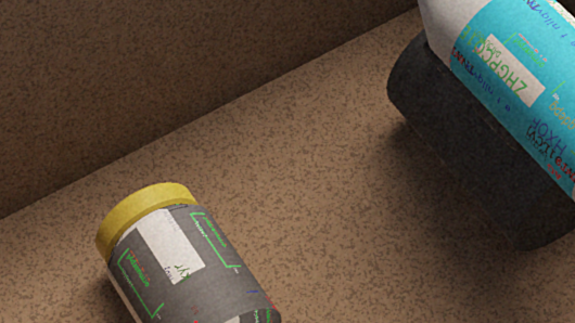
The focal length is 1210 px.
Input: Measured from the camera, is the bottle at 545,77 farther than the spot at 126,31? Yes or no?
Output: No
Input: Seen from the camera, which is farther off, the spot at 98,193 or the jar at 187,287? Use a full sentence.
Output: Looking at the spot at 98,193 and the jar at 187,287, the one further back is the spot at 98,193.
Input: What depth would a depth sensor at the camera report for the spot at 80,235? Give it in cm. Use a full sentence.
Output: Measured from the camera, the spot at 80,235 is 67.6 cm away.
Input: What's the depth of the spot at 266,269 in this frame? Give it in cm. Use a full sentence.
Output: The spot at 266,269 lies at roughly 66.4 cm from the camera.
Input: Estimate the distance that separates the jar at 187,287 and the spot at 80,235. Give it in cm. Use a full sentence.
Output: The jar at 187,287 and the spot at 80,235 sit about 11.2 cm from each other.
Input: Find the depth of the spot at 163,186. Give it in cm. Use a full sentence.
Output: The spot at 163,186 lies at roughly 62.6 cm from the camera.
Input: Please tell me the depth of the spot at 195,68 as seen from the camera. Give it in cm. Use a full sentence.
Output: From the viewpoint of this photo, the spot at 195,68 is 68.1 cm away.
